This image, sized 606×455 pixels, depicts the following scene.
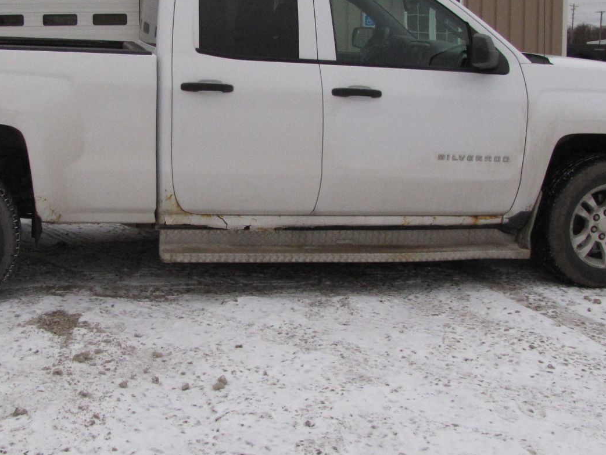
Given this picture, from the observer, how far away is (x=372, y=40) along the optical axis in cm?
512

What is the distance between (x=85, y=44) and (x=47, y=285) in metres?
1.47

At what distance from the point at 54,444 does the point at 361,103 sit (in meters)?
2.56

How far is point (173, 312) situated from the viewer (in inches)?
187

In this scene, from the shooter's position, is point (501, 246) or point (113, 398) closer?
point (113, 398)

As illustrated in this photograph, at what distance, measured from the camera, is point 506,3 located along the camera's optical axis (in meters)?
15.0

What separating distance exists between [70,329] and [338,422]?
156 cm

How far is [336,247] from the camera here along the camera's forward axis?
16.6ft

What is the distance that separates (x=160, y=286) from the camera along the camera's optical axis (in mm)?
5243

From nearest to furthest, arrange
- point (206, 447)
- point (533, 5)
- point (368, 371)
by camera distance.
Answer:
point (206, 447)
point (368, 371)
point (533, 5)

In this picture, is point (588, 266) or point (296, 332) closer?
point (296, 332)

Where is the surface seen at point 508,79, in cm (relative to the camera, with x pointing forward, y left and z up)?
(523, -115, 84)

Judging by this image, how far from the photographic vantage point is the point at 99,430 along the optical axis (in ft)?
11.1

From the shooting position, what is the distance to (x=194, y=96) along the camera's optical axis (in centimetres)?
476

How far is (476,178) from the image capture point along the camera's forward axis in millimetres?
5222

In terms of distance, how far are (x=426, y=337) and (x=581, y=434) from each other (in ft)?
3.58

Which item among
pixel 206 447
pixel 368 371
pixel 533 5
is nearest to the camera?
pixel 206 447

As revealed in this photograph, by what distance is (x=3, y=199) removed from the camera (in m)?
4.63

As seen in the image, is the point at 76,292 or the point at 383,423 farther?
the point at 76,292

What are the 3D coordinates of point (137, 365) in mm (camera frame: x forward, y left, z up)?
(4009, 733, -609)

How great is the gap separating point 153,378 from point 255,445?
72 cm

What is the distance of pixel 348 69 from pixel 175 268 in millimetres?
1676

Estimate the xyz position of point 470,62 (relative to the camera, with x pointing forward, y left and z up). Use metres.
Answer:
(5.09, -0.92, 0.91)
